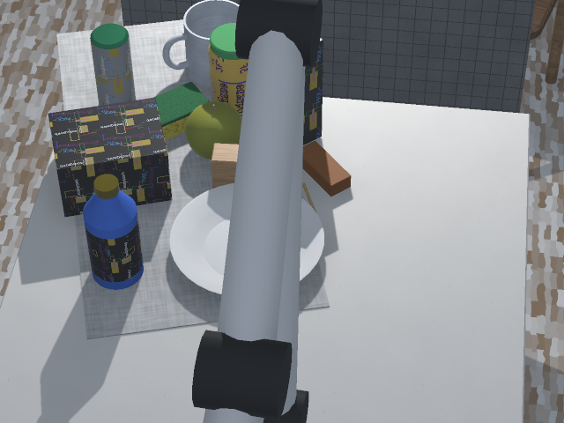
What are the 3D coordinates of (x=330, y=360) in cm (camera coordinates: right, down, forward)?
(5.9, 18.3, 180.7)

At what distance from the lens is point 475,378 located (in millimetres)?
1787

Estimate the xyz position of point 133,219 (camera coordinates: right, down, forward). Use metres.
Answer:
(-0.183, 0.010, 1.817)

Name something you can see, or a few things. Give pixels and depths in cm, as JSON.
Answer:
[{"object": "box", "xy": [111, 150], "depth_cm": 192.9}, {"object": "block", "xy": [324, 169], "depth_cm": 200.1}]

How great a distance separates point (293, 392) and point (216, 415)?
0.459 m

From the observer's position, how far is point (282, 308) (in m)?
1.492

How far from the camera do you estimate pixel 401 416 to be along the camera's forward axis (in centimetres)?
175.0

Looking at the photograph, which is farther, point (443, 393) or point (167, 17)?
point (167, 17)

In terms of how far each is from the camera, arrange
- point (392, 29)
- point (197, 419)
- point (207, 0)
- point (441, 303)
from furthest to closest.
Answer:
point (392, 29)
point (207, 0)
point (441, 303)
point (197, 419)

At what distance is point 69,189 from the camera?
76.18 inches

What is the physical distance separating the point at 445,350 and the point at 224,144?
16.43 inches

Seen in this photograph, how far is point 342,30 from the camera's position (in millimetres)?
2453

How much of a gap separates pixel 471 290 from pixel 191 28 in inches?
23.14

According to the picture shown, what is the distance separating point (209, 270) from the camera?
1.898 metres

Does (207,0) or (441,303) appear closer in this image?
(441,303)

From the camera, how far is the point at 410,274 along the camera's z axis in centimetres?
190.1

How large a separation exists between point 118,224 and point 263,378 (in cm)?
72.4

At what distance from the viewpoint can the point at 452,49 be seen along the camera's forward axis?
8.048ft
